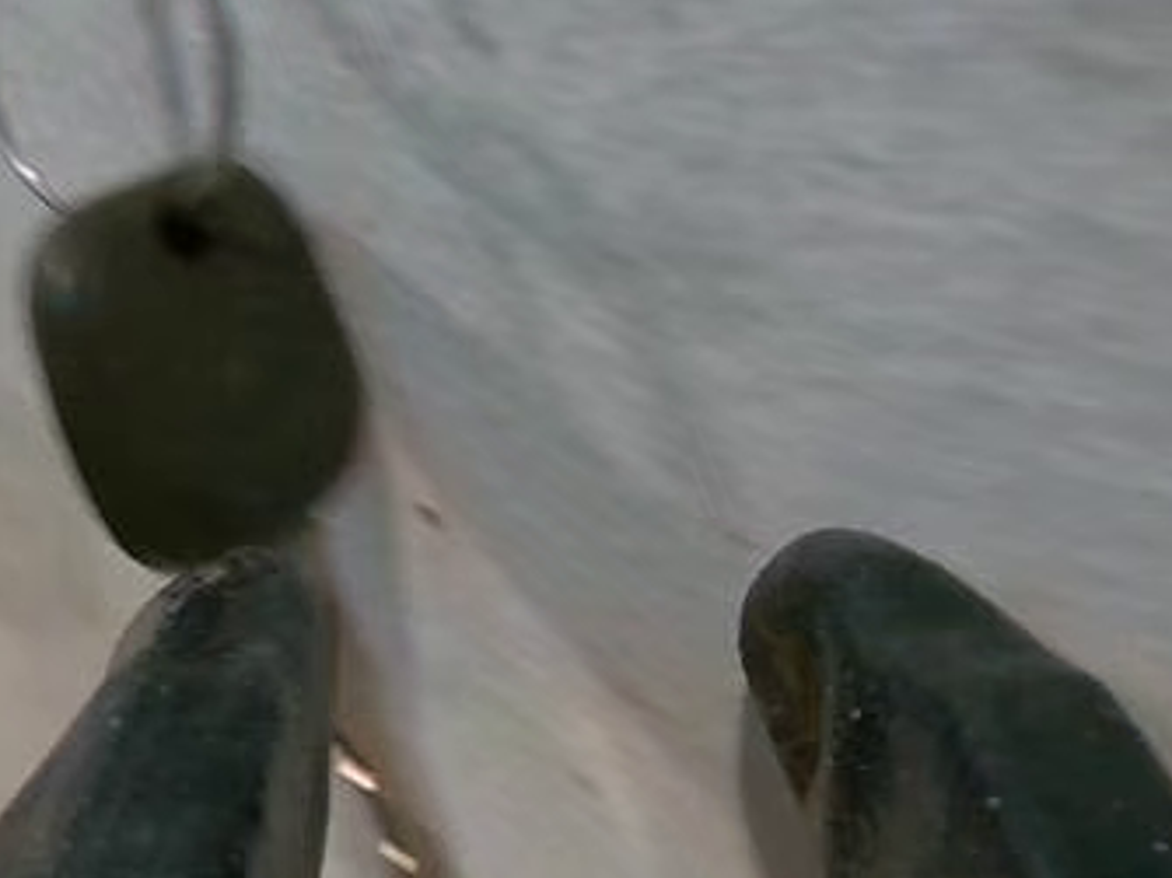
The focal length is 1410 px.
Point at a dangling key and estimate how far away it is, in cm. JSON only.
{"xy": [201, 372], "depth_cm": 12.5}
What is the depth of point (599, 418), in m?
0.114
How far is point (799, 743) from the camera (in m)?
0.102
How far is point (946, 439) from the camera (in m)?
0.092
